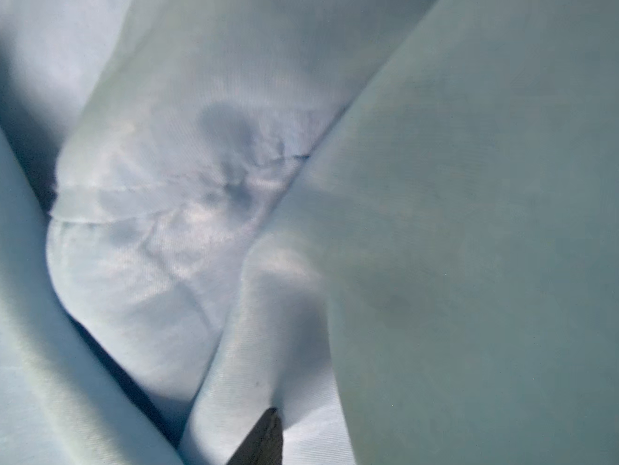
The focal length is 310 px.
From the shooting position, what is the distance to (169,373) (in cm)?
10.2

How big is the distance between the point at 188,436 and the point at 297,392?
0.039 meters

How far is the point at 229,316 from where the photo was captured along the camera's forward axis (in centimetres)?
9.3

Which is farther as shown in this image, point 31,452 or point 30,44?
point 31,452

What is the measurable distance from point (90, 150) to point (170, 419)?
80 mm

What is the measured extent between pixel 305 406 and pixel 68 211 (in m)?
0.083

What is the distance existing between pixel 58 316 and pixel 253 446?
2.92 inches

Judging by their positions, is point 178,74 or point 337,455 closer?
point 178,74

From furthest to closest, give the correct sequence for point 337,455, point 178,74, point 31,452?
1. point 31,452
2. point 337,455
3. point 178,74

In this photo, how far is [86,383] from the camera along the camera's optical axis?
0.110m

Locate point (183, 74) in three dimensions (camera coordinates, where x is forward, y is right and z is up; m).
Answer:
(0.076, -0.027, 0.032)

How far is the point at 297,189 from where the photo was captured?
0.080 m

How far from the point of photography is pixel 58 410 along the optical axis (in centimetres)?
11.0

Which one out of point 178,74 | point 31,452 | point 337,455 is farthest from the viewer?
point 31,452

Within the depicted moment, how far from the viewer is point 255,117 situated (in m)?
0.076

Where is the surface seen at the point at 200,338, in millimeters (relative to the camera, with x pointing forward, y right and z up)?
(98, -31, -30)

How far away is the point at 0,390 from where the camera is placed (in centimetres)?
12.7

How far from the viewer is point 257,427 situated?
0.280 ft

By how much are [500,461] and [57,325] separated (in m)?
0.133

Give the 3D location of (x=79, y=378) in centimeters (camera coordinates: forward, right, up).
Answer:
(11.0, -7.1, -4.3)

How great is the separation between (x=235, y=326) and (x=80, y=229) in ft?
0.155

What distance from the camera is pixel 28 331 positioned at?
108 mm

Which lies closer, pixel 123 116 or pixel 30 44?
pixel 123 116
